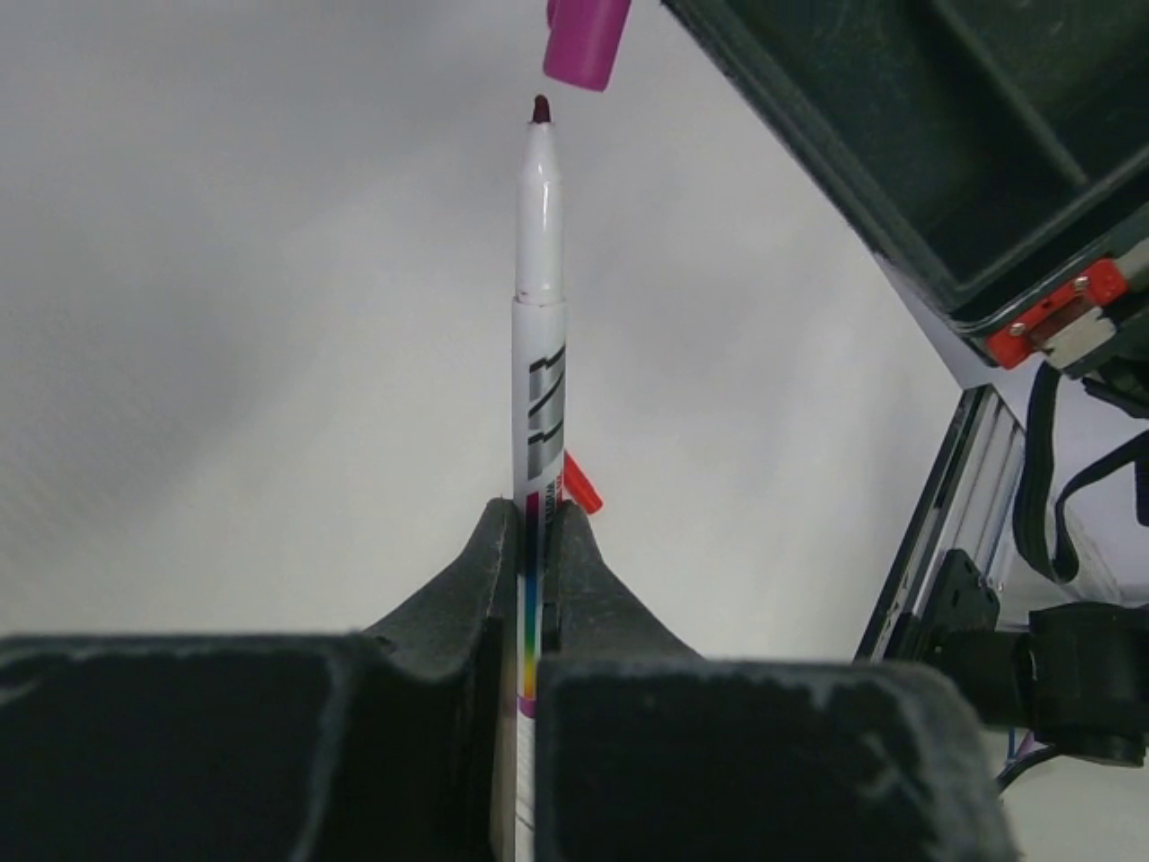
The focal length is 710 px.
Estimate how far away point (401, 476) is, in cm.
32.0
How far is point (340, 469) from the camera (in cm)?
30.6
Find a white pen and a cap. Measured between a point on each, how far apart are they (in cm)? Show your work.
White pen: at (541, 306), depth: about 11.6 cm
Cap: at (584, 26), depth: about 10.2 cm
Difference across the image: about 3.9 cm
Depth difference = 11.6 - 10.2 = 1.4 cm
Distance = sqrt(difference across the image^2 + depth difference^2) = sqrt(3.9^2 + 1.4^2) = 4.1 cm
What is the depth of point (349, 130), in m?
0.34
